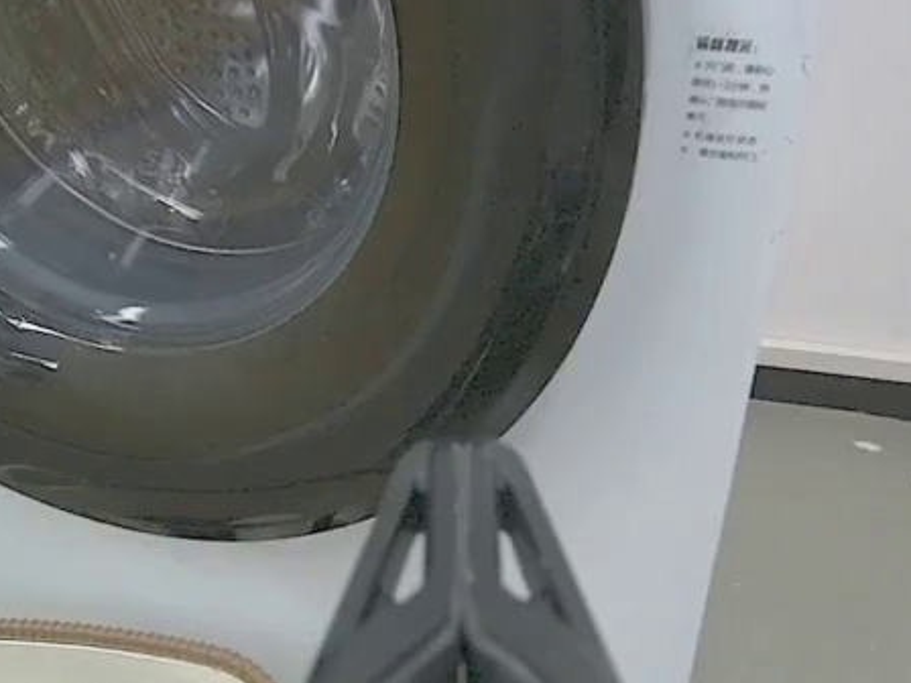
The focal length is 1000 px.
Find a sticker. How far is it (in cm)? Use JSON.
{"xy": [733, 70], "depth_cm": 36.5}
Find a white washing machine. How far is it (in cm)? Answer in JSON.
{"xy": [198, 39], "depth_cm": 45.7}
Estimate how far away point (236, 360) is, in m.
0.482
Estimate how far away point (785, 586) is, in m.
0.820
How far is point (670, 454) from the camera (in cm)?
47.2
